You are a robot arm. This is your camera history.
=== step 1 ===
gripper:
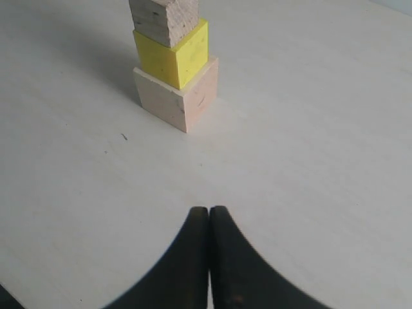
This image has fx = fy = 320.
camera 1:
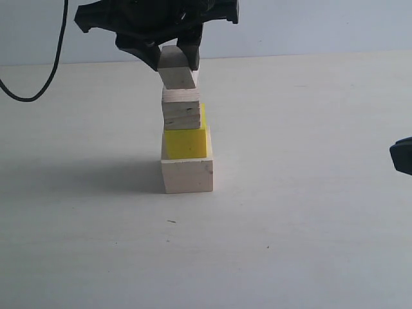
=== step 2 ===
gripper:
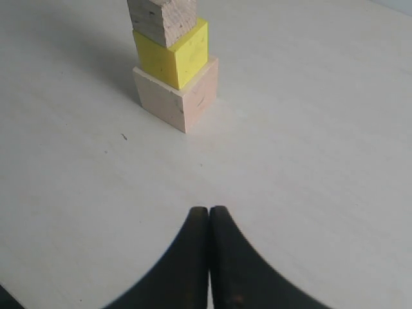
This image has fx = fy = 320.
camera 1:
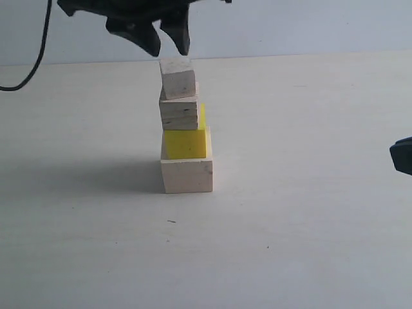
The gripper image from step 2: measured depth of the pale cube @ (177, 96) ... 381 millimeters
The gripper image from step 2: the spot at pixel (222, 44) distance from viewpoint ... 535 millimeters
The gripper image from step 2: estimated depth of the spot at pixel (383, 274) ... 346 millimeters
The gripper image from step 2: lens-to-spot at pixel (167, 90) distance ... 384 millimeters
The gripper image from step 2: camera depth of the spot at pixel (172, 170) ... 414 millimeters
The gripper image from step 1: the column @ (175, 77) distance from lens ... 365 millimeters
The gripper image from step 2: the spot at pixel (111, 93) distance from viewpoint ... 481 millimeters
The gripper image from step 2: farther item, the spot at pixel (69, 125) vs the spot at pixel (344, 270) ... the spot at pixel (69, 125)
